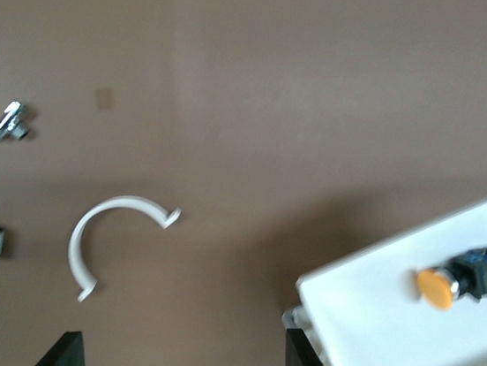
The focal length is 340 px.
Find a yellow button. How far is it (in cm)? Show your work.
Pixel: (433, 285)
Endpoints: (426, 298), (446, 278)
Span in pixels = √((446 - 426)² + (298 - 278)²) = 28 px
Physical span ≈ 2.9 cm
Depth = focal length × physical span / span in pixels = 340 × 2.9 / 28 = 35.2 cm
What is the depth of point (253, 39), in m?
0.481
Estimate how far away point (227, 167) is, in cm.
51.3
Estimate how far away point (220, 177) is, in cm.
51.5
